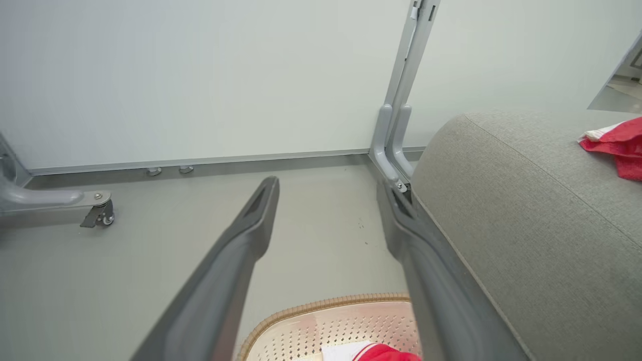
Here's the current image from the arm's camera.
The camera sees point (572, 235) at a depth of 30.5 cm.
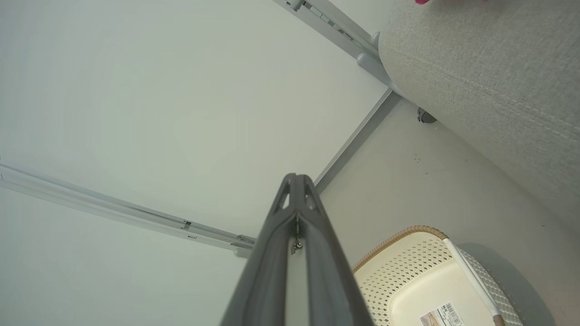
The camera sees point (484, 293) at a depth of 26.5 cm.
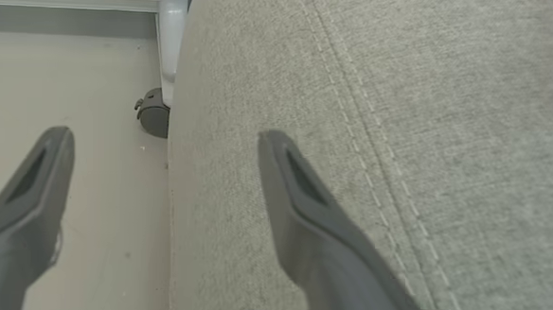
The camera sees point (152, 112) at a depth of 53.9 cm.
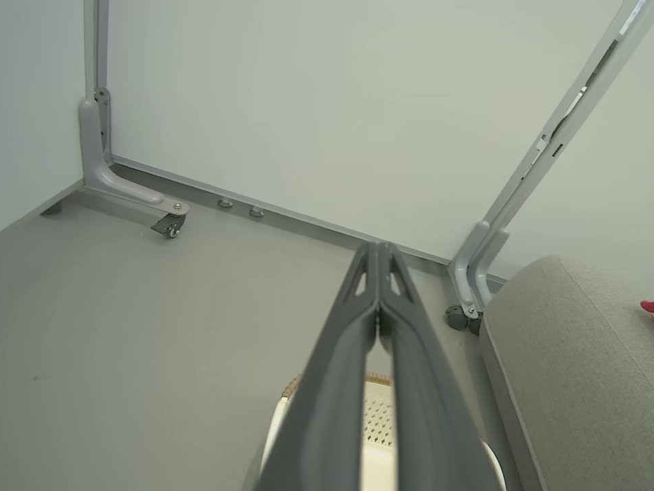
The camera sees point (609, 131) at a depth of 70.4 cm.
